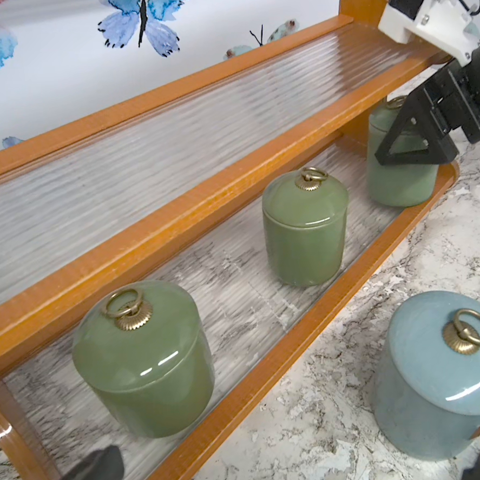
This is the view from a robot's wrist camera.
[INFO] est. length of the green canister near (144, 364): 9.7 cm
